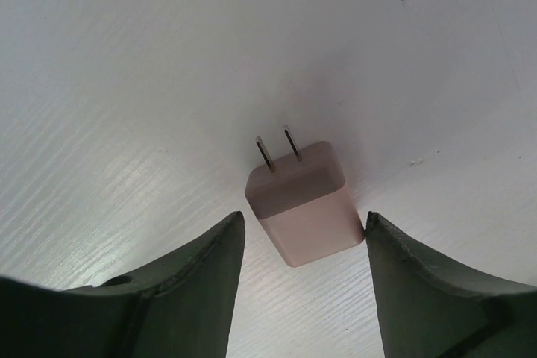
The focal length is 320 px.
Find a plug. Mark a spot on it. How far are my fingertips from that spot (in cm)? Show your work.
Where the fingertips would meet: at (304, 218), depth ≈ 14.9 cm
Plug: at (298, 197), depth ≈ 13.0 cm
Ahead = object depth − fingertip depth = 13.0 − 14.9 = -1.9 cm
Right of the fingertips ≈ -0.2 cm
Down from the fingertips ≈ -1.1 cm
Distance = √(ahead² + right² + down²) = √((-1.9)² + (-0.2)² + (-1.1)²) = 2.2 cm
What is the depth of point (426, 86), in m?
0.139
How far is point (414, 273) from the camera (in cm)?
8.0
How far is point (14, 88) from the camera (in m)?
0.133
